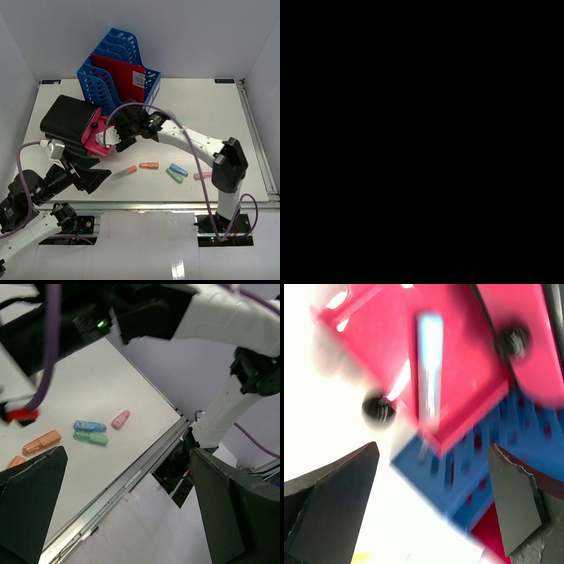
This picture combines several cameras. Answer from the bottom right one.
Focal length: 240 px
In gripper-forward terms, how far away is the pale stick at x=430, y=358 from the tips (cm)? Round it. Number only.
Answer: 11
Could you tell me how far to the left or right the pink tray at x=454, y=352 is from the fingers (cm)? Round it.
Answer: right 2
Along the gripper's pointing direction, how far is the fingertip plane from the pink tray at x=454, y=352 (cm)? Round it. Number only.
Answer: 14
